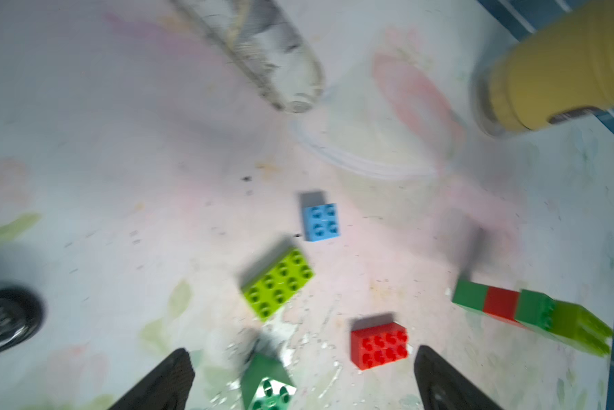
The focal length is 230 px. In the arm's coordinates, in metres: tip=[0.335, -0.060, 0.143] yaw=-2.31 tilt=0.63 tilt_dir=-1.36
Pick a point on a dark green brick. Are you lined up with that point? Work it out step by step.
Dark green brick: at (265, 383)
Spot straight below the gripper: (249, 283)
Gap right in the image ~ 0.009 m
Gap up in the image ~ -0.073 m
Image right, in the arm's axes = (cos(yaw), sin(yaw)) = (cos(-2.31), sin(-2.31)) = (-0.674, -0.739)
Image up, in the arm's axes = (-sin(yaw), cos(yaw)) = (0.739, -0.674)
Move = gap right * image right + gap up * image up = 0.009 * (-0.674, -0.739) + (-0.073) * (0.739, -0.674) = (-0.060, 0.043) m
Target = tip + move = (0.335, -0.060) + (-0.060, 0.043) = (0.275, -0.017) m
Distance to move = sqrt((-0.060)**2 + 0.043**2) = 0.074 m
Lined up (within 0.02 m)? 0.074 >= 0.02, so no
